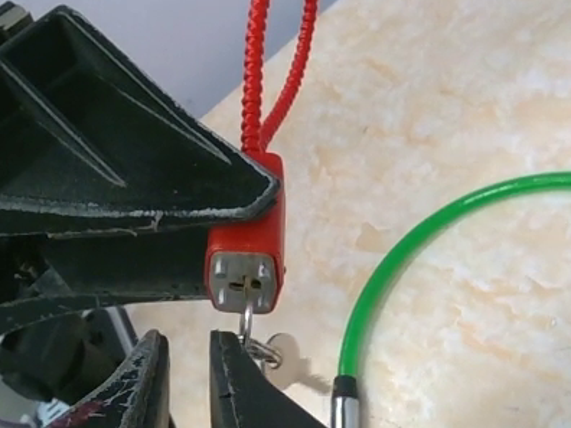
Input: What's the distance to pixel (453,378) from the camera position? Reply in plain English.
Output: It's 464 mm away.
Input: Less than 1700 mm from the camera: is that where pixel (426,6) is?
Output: yes
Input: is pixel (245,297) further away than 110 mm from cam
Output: yes
